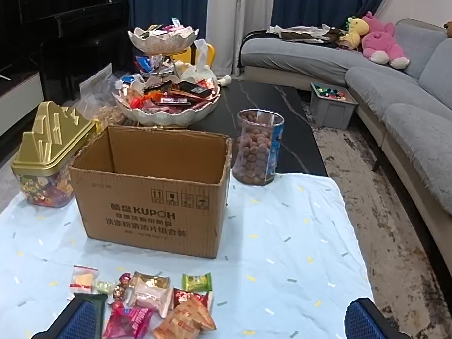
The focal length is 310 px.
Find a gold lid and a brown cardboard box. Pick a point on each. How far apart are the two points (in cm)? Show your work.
Gold lid: at (58, 132), depth ≈ 54.3 cm
Brown cardboard box: at (152, 188), depth ≈ 41.0 cm
Gap in the image plane ≈ 26.7 cm
Depth gap = 54.3 − 41.0 = 13.3 cm
Distance = √(gap in the image plane² + depth gap²) = √(26.7² + 13.3²) = 29.8 cm
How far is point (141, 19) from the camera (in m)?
2.346
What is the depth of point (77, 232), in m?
0.521
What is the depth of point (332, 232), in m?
0.549
